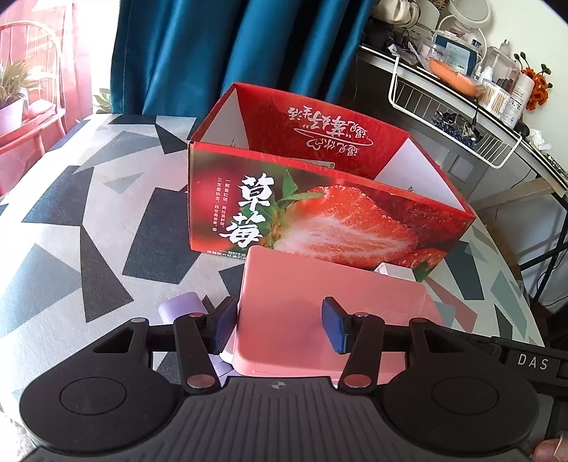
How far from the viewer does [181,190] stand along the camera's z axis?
0.343 m

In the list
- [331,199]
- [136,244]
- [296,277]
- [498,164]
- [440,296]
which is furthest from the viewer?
[498,164]

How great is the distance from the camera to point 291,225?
9.84 inches

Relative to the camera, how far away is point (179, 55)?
14.89 inches

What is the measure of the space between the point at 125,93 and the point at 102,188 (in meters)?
0.295

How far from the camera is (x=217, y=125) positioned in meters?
0.256

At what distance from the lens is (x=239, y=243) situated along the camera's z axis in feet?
0.880

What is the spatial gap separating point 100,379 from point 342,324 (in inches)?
3.66

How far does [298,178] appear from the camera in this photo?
212 mm

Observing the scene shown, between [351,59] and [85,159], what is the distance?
54.6 centimetres

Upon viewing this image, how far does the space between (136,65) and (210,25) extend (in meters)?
0.182

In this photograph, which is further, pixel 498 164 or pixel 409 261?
pixel 498 164

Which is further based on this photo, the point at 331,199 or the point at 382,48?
the point at 382,48

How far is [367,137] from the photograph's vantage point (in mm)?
401

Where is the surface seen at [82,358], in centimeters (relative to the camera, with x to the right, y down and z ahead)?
(-5.8, 3.5, 5.7)

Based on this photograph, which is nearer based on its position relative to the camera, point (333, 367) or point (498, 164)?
point (333, 367)

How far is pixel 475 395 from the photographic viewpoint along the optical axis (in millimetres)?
44

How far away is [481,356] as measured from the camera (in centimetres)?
5.8

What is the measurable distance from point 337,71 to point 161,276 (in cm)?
51.9

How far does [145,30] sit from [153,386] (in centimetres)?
56.4

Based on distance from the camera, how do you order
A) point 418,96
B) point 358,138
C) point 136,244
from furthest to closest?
1. point 418,96
2. point 358,138
3. point 136,244

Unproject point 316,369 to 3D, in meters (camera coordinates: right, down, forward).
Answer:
(0.019, 0.067, 0.126)

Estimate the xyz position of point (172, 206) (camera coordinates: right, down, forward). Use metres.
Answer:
(-0.136, -0.043, 0.318)
